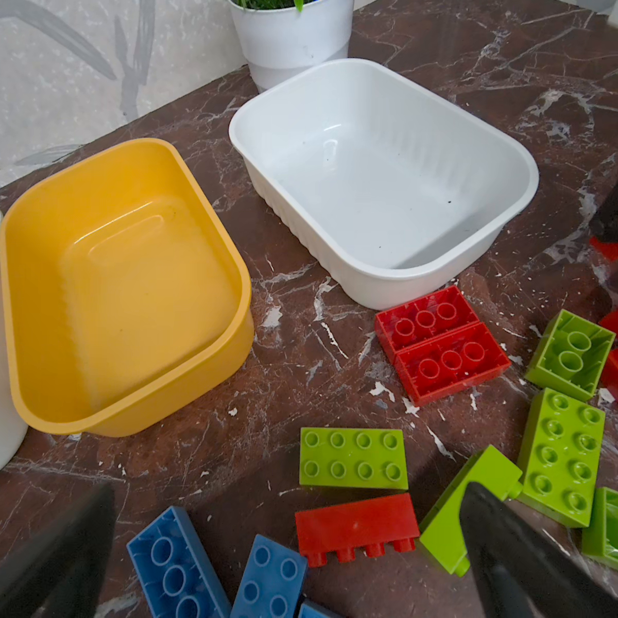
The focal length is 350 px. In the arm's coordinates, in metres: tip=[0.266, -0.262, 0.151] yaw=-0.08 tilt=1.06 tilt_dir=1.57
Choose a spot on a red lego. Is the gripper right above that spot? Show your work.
Red lego: pixel (365, 524)
Where the gripper would land: (311, 531)
Offset right in the image: about 0.029 m
Offset up in the image: about 0.003 m
Image right, in the arm's axes = (cos(yaw), sin(yaw)) = (cos(-0.08), sin(-0.08)) = (0.997, -0.080)
Image up, in the arm's axes = (-sin(yaw), cos(yaw)) = (0.080, 0.997)
Move = offset right * image right + offset up * image up = 0.029 * (0.997, -0.080) + 0.003 * (0.080, 0.997) = (0.029, 0.001) m
New position = tip + move = (0.266, -0.262) + (0.029, 0.001) = (0.295, -0.261) m
Length of the move = sqrt(0.029^2 + 0.001^2) = 0.029 m
Lined up (within 0.02 m)? 0.029 >= 0.02, so no
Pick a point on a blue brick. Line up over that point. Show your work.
Blue brick: pixel (180, 584)
Where the gripper would land: (311, 531)
Offset right in the image: about -0.077 m
Offset up in the image: about -0.022 m
Image right, in the arm's axes = (cos(yaw), sin(yaw)) = (cos(-0.08), sin(-0.08)) = (0.997, -0.080)
Image up, in the arm's axes = (-sin(yaw), cos(yaw)) = (0.080, 0.997)
Move = offset right * image right + offset up * image up = -0.077 * (0.997, -0.080) + (-0.022) * (0.080, 0.997) = (-0.079, -0.016) m
New position = tip + move = (0.266, -0.262) + (-0.079, -0.016) = (0.187, -0.278) m
Length of the move = sqrt((-0.079)^2 + (-0.016)^2) = 0.081 m
Already lined up (within 0.02 m)? 0.081 >= 0.02, so no
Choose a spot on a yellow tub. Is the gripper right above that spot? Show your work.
Yellow tub: pixel (125, 277)
Where the gripper would land: (311, 531)
Offset right in the image: about -0.169 m
Offset up in the image: about 0.198 m
Image right, in the arm's axes = (cos(yaw), sin(yaw)) = (cos(-0.08), sin(-0.08)) = (0.997, -0.080)
Image up, in the arm's axes = (-sin(yaw), cos(yaw)) = (0.080, 0.997)
Move = offset right * image right + offset up * image up = -0.169 * (0.997, -0.080) + 0.198 * (0.080, 0.997) = (-0.153, 0.211) m
New position = tip + move = (0.266, -0.262) + (-0.153, 0.211) = (0.113, -0.051) m
Length of the move = sqrt((-0.153)^2 + 0.211^2) = 0.261 m
Lined up (within 0.02 m)? 0.261 >= 0.02, so no
